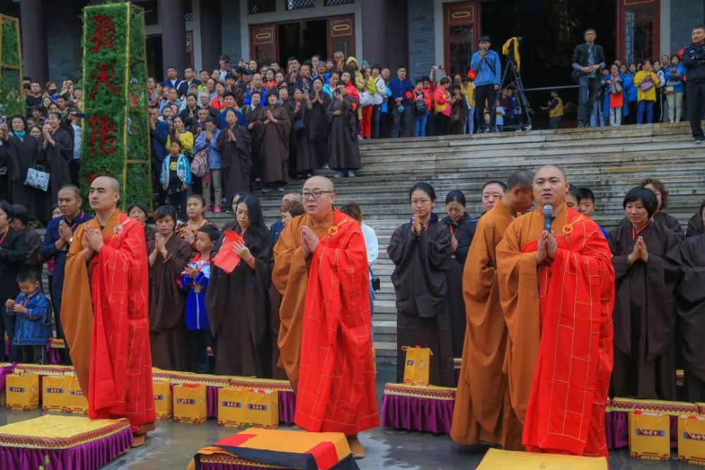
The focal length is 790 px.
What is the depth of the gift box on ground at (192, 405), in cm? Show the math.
Opposite edges: (189, 383), (189, 423)
Physical size ≈ 33.7 cm
Size in pixels = 423 - 383 = 40 px
Distance from the camera = focal length * physical size / size in pixels = 790 * 33.7 / 40 = 665.6 cm
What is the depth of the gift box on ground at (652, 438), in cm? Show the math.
Opposite edges: (649, 411), (649, 459)
Physical size ≈ 33.3 cm
Size in pixels = 459 - 411 = 48 px
Distance from the camera = focal length * physical size / size in pixels = 790 * 33.3 / 48 = 548.1 cm
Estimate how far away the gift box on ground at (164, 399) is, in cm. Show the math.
Opposite edges: (162, 380), (164, 419)
Physical size ≈ 33.8 cm
Size in pixels = sqrt((164 - 162)^2 + (419 - 380)^2) = 39 px
Distance from the camera = focal length * physical size / size in pixels = 790 * 33.8 / 39 = 684.7 cm
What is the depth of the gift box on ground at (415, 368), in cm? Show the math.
Opposite edges: (417, 345), (417, 385)
Physical size ≈ 31.3 cm
Size in pixels = 385 - 345 = 40 px
Distance from the camera = focal length * physical size / size in pixels = 790 * 31.3 / 40 = 618.2 cm
